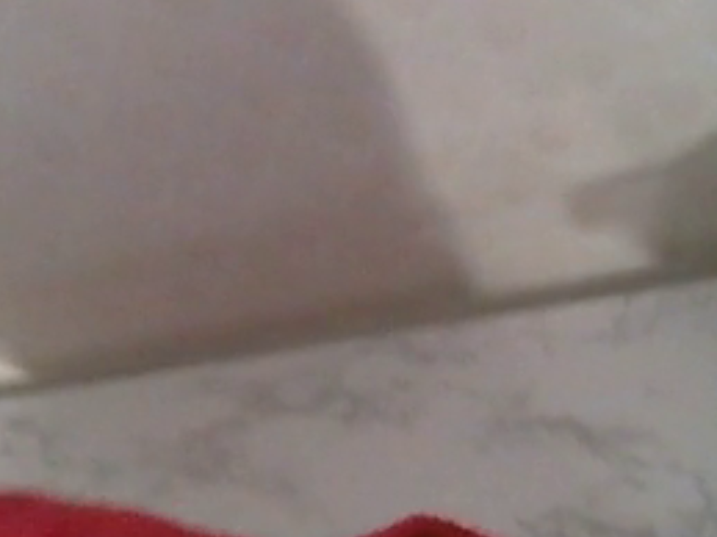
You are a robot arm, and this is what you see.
<question>Where along the depth axis is pixel x=84, y=12, counting from the camera?</question>
<answer>Depth: 501 mm.</answer>
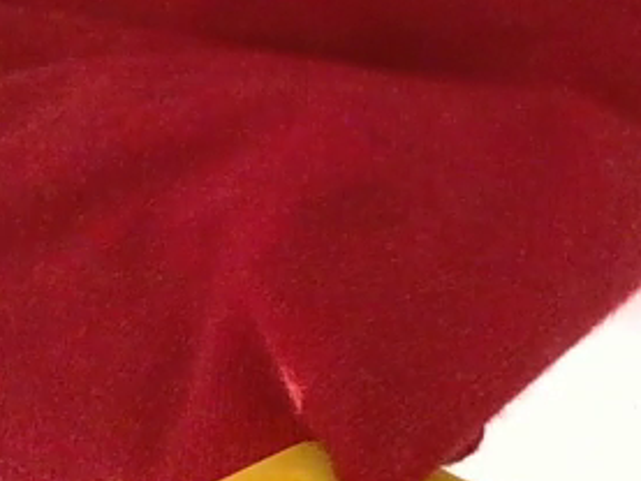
<question>Where along the depth axis is pixel x=514, y=431, counting from the camera?</question>
<answer>Depth: 244 mm.</answer>
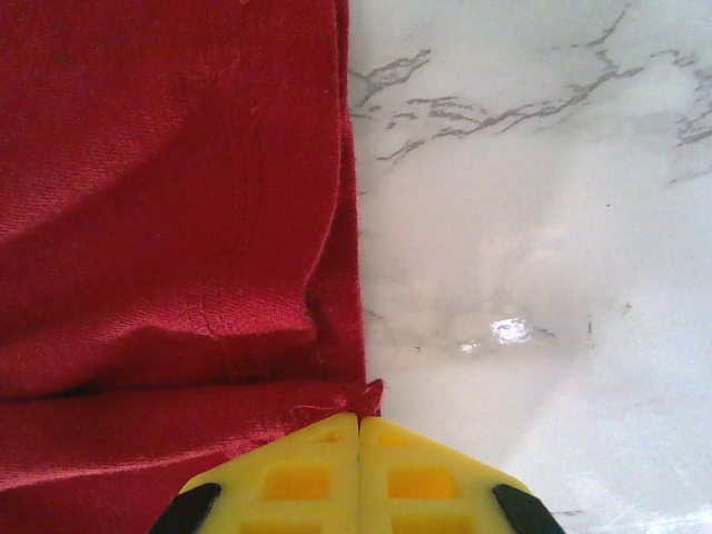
<question>Where along the depth axis is pixel x=505, y=478, counting from the camera?</question>
<answer>Depth: 65 mm.</answer>
